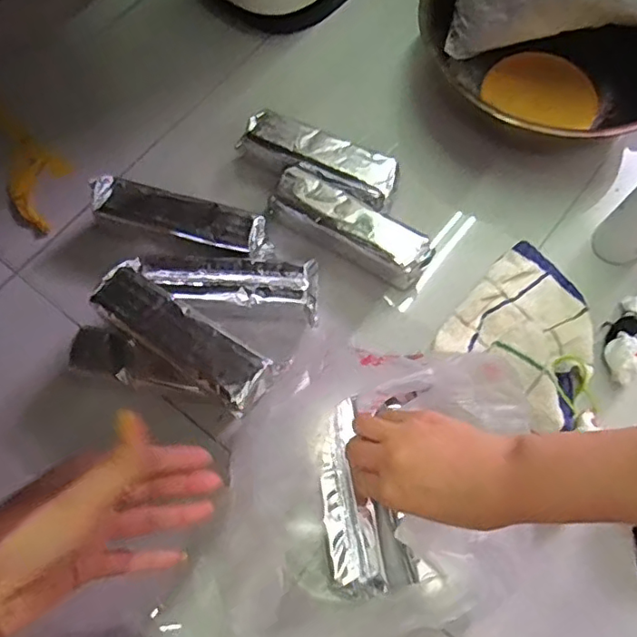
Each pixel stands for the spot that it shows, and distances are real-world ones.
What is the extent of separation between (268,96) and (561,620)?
24.22 inches

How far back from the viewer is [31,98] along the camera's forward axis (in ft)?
1.967

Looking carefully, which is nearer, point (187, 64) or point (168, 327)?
point (168, 327)

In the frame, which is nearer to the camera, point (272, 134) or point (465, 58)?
point (272, 134)

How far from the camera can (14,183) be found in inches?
24.24

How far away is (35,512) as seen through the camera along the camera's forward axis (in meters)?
0.271

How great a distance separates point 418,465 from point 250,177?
15.06 inches

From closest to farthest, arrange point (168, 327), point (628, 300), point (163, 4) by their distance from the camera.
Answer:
point (168, 327)
point (628, 300)
point (163, 4)

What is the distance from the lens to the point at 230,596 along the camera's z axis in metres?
0.480

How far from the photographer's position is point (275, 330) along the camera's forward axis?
1.864ft

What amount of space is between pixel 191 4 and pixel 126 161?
0.674ft

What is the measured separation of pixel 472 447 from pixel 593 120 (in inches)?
18.04

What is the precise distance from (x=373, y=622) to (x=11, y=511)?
0.323 meters

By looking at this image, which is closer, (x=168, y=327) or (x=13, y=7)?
(x=168, y=327)

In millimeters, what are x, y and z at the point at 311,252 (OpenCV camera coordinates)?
(-7, -67, 589)

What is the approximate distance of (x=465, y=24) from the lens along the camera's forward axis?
0.632 meters

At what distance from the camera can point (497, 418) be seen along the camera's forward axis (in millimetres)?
432

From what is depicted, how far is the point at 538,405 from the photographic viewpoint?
0.498 m

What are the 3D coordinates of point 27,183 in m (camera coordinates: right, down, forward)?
(-0.309, -0.143, 0.613)

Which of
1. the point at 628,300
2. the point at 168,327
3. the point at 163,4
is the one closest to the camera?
the point at 168,327

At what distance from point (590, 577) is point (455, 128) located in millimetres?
475

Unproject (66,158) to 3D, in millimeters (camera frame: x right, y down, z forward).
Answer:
(-270, -172, 619)

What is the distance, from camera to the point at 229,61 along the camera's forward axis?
2.237 ft
